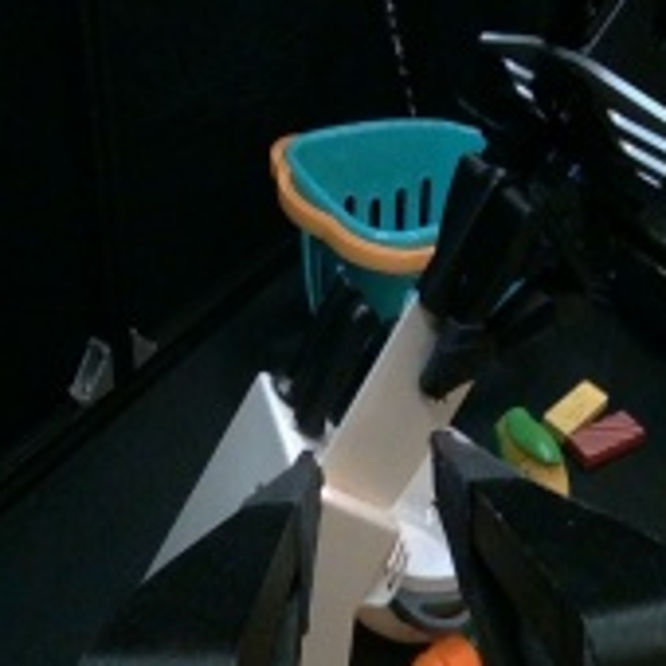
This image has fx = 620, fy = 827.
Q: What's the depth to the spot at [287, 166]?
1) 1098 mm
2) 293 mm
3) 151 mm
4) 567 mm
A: 4
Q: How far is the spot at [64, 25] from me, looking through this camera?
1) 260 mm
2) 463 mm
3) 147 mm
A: 2
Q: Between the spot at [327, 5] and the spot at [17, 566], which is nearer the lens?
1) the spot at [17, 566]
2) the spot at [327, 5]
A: 1
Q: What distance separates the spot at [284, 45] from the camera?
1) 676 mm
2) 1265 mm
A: 1
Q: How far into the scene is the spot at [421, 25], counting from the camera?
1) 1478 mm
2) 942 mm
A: 2
